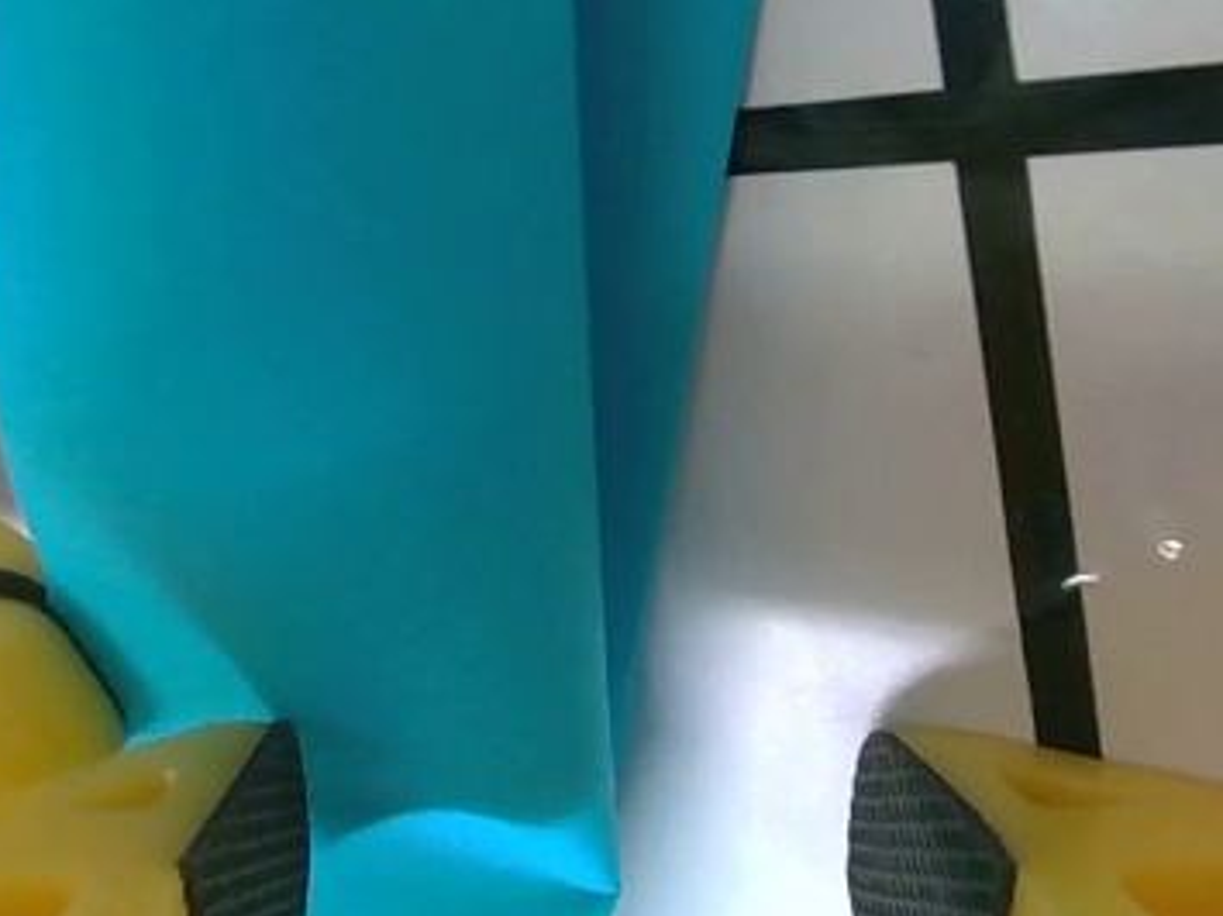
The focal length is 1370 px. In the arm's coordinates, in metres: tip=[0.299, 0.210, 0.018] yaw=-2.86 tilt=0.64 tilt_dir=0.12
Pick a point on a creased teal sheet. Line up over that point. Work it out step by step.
Creased teal sheet: pixel (301, 294)
Spot straight below the gripper: (593, 785)
Error right in the picture ≈ -0.010 m
Error up in the picture ≈ 0.038 m
Picture right, in the arm's axes = (cos(yaw), sin(yaw)) = (cos(-2.86), sin(-2.86)) = (-0.961, -0.278)
Picture up, in the arm's axes = (-sin(yaw), cos(yaw)) = (0.278, -0.961)
Move = error right × picture right + error up × picture up = -0.010 × (-0.961, -0.278) + 0.038 × (0.278, -0.961) = (0.020, -0.034) m
Goal = tip + move = (0.299, 0.210) + (0.020, -0.034) = (0.319, 0.176) m
Length of the move = √(0.020² + (-0.034)²) = 0.039 m
Lined up before moving (within 0.02 m)? 0.039 ≥ 0.02, so no
